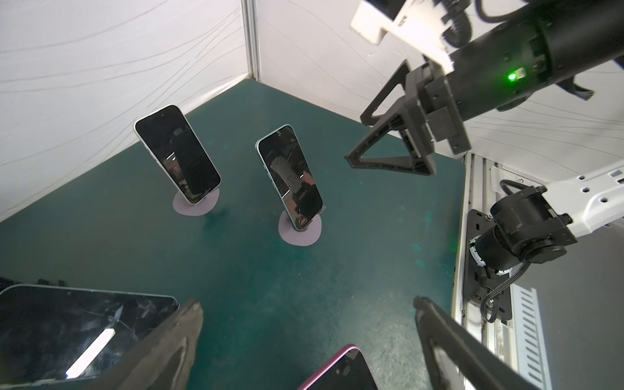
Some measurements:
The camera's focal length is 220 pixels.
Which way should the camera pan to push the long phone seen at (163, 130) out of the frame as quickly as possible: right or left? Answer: Right.
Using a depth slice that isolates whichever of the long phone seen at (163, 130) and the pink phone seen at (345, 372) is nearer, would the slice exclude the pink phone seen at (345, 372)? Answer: No.
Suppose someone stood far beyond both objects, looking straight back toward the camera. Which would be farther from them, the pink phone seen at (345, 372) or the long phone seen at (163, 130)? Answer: The pink phone.
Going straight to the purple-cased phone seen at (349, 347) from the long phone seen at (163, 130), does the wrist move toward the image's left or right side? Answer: Right.
